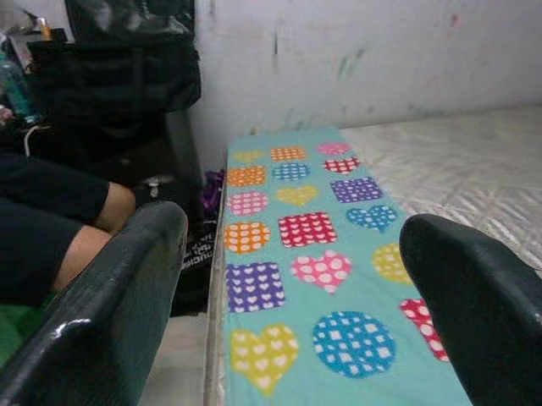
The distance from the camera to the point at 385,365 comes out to 19.4 inches.
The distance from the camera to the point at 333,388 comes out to 18.5 inches.
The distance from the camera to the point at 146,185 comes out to 43.8 inches.
